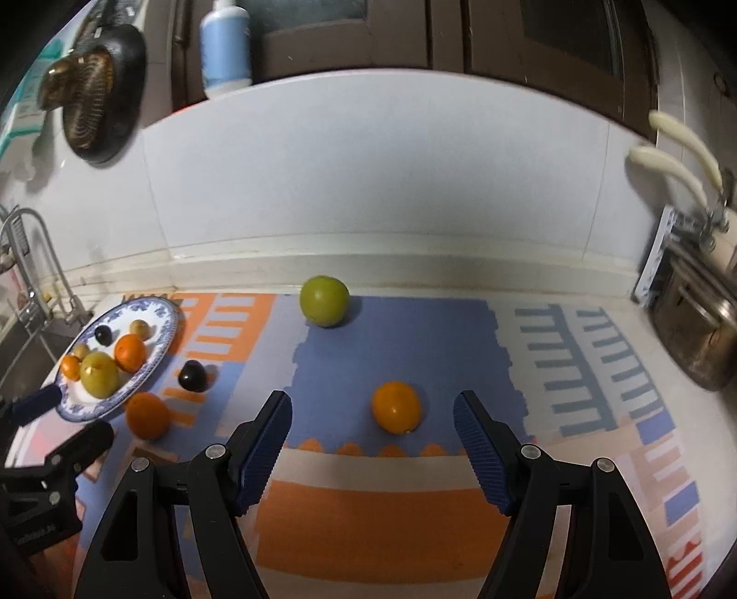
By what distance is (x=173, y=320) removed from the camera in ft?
0.891

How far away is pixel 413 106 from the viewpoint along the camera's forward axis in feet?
0.727

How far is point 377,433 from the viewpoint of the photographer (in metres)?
0.188

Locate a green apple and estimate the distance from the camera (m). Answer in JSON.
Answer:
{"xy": [323, 301], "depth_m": 0.253}

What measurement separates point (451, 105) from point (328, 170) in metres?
0.146

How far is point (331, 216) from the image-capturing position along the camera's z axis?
303 millimetres

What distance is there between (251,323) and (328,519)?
8.36 inches

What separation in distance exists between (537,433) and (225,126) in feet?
1.377

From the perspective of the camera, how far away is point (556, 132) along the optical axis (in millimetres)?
213

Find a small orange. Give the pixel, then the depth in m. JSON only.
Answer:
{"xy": [395, 407], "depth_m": 0.177}

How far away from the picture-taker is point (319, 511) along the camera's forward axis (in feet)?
0.466

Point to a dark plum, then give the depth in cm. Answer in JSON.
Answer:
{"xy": [192, 376], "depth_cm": 20.2}

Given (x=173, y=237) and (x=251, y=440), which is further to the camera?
(x=173, y=237)

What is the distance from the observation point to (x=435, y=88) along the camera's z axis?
0.678 feet

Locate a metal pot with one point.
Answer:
[695, 341]

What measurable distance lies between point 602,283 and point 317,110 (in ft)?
1.388

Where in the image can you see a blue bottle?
[226, 46]

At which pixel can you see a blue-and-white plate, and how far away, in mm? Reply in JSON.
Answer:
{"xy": [165, 342], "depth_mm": 244}

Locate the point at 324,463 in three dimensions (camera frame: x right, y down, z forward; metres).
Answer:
(-0.032, 0.097, 0.169)

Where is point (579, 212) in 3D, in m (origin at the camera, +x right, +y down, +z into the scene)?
(0.258, -0.131, 0.268)

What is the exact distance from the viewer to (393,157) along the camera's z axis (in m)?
0.258

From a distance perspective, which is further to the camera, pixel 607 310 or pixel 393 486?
pixel 607 310

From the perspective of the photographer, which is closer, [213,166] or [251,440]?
[251,440]
